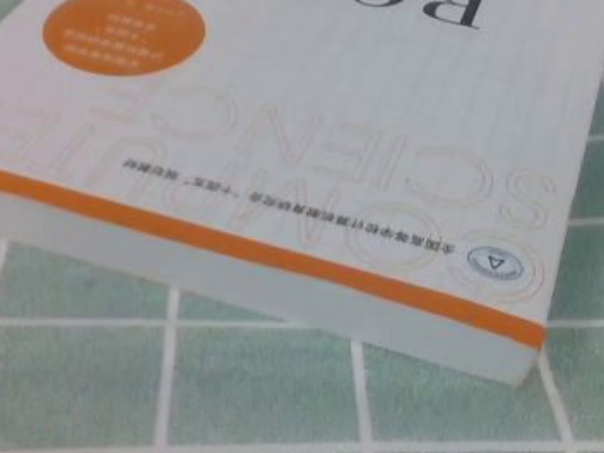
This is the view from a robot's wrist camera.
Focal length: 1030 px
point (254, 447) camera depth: 9.9 inches
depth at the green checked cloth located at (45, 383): 10.3 inches
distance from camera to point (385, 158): 11.8 inches
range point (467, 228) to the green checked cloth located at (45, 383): 4.6 inches
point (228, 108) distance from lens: 12.3 inches
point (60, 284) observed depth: 11.2 inches
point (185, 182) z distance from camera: 11.3 inches
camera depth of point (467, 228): 11.0 inches
